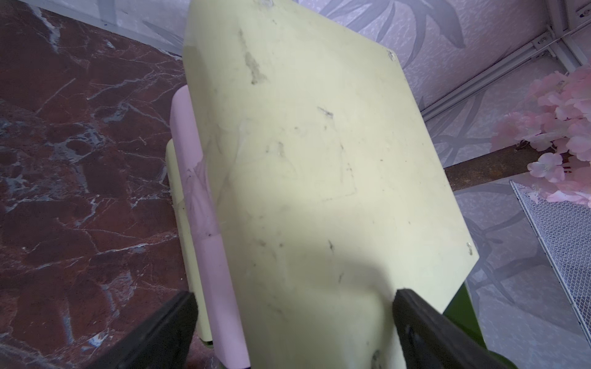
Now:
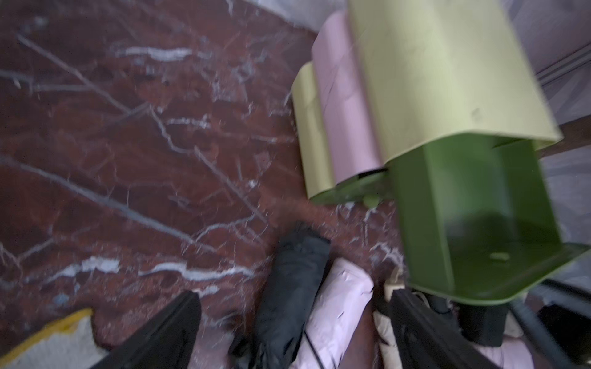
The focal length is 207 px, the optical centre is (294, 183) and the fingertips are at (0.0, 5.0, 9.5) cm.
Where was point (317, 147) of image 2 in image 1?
[196, 269]
